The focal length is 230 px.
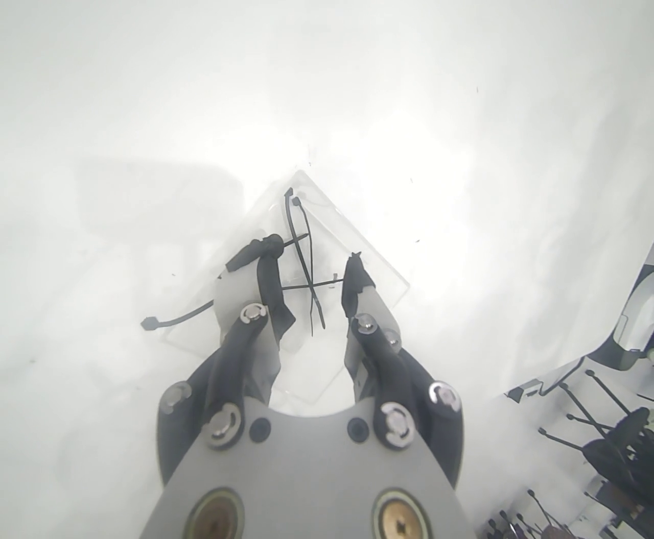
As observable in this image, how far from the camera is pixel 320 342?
0.587ft

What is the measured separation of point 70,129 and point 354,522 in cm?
16.8

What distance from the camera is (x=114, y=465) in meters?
0.148

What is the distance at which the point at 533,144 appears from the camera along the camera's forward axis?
0.652 ft

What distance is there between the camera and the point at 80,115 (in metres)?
0.099

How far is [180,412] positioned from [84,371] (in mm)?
109

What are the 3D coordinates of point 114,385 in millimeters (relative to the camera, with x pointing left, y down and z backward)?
(118, 69, -135)

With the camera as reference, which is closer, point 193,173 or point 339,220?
point 193,173

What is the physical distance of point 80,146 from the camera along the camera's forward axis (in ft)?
0.334

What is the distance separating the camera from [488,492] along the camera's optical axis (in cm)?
214.5

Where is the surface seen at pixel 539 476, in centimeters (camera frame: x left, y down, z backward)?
(-240.7, 224.4, -243.9)

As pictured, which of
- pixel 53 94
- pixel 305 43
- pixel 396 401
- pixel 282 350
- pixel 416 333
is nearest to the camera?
pixel 396 401

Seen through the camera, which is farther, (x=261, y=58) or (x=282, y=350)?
(x=282, y=350)

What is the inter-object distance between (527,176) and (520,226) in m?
0.047

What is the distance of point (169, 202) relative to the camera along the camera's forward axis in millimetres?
119

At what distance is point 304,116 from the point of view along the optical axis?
5.13 inches

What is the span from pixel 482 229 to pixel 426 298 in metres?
0.081

